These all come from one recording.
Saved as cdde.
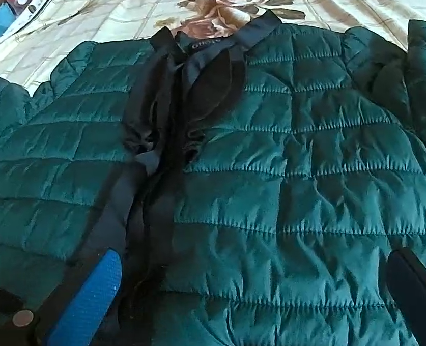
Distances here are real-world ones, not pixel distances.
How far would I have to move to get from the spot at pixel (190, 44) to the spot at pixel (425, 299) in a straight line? It's about 14.6 inches.
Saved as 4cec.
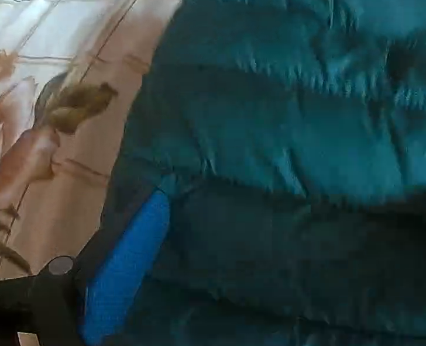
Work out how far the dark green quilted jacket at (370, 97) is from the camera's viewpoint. 4.4 inches.
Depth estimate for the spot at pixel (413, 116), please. The camera is 4.1 inches from the spot at pixel (413, 116).
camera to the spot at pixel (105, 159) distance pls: 8.9 inches.
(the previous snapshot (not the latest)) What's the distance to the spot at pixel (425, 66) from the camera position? About 8.2 inches.
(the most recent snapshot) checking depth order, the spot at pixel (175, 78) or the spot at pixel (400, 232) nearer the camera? The spot at pixel (400, 232) is nearer the lens.
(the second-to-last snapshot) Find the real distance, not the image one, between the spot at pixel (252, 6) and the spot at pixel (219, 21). Estimated: 3.2 inches.
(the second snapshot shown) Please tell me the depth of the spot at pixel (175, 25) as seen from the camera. About 5.9 inches.
